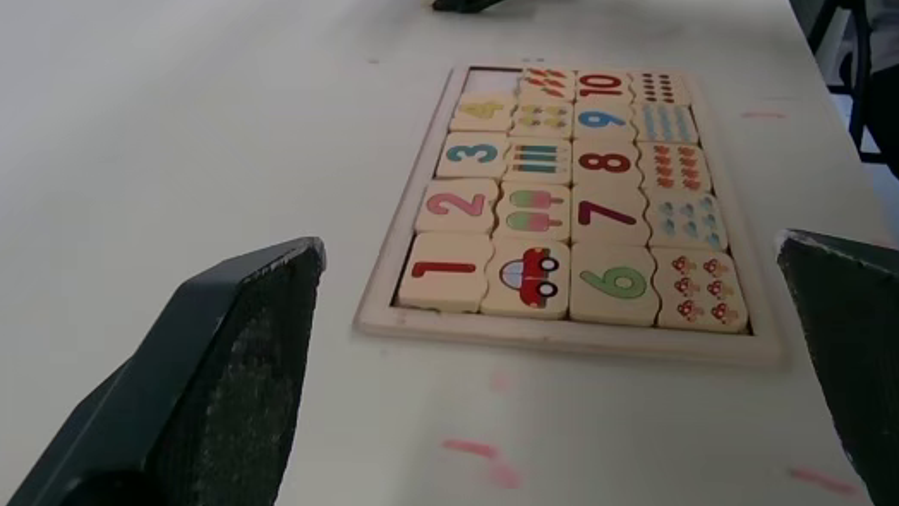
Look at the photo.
If I poke the number tile at x=613, y=290 on its right side, will it slide toward the centre of the photo?
=> Yes
Which direction, right or left, would you tug the number tile at x=613, y=290 to get it nearer the middle of the image?
=> Left
